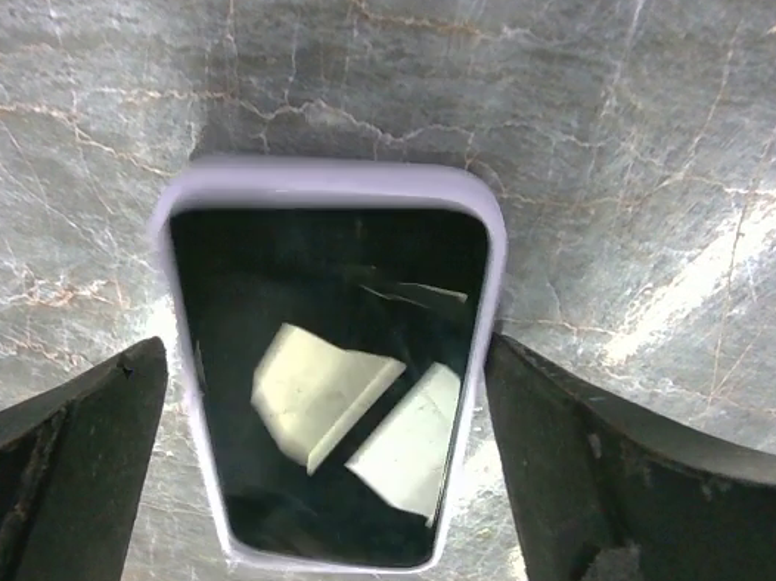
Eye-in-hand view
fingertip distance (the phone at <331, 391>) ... 1.2 cm.
